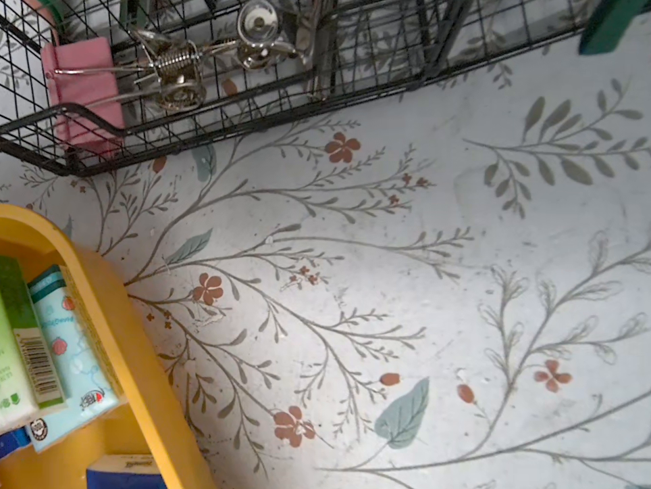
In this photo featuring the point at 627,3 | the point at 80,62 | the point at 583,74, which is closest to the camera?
the point at 627,3

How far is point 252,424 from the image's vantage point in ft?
0.739

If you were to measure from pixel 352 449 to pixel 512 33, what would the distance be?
189 millimetres

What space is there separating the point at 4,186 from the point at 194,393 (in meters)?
0.167

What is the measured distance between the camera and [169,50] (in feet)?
0.672

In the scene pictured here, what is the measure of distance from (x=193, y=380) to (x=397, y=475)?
107 mm

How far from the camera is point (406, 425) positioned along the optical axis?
0.738 ft

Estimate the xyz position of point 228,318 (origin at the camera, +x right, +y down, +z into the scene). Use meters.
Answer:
(-0.051, 0.035, 0.232)

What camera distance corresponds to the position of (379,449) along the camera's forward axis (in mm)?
224

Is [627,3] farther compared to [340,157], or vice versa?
[340,157]

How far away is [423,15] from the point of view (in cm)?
24.1

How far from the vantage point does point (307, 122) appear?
242 millimetres

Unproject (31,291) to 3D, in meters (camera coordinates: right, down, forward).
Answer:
(-0.149, 0.021, 0.202)

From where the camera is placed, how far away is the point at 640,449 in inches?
8.79

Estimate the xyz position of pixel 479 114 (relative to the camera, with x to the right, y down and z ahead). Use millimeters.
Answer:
(64, -53, 241)

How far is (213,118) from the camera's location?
24.2 cm

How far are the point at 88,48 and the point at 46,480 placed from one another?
8.82 inches

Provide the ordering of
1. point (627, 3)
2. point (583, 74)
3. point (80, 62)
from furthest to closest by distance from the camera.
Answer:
point (583, 74)
point (80, 62)
point (627, 3)

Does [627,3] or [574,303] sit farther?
[574,303]

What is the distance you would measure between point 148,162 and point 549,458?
23.2cm

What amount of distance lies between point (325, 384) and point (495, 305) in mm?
82

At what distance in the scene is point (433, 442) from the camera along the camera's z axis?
0.735 feet
